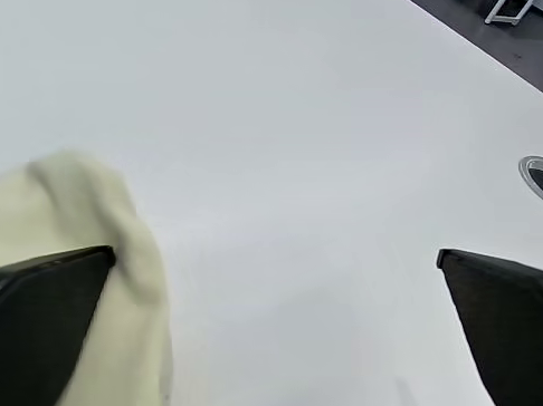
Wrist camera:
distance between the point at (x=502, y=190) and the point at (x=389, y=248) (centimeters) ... 11.0
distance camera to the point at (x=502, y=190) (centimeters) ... 21.4
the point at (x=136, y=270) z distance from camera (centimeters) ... 10.9
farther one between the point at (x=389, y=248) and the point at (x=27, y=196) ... point at (x=389, y=248)
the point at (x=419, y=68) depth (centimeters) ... 31.1
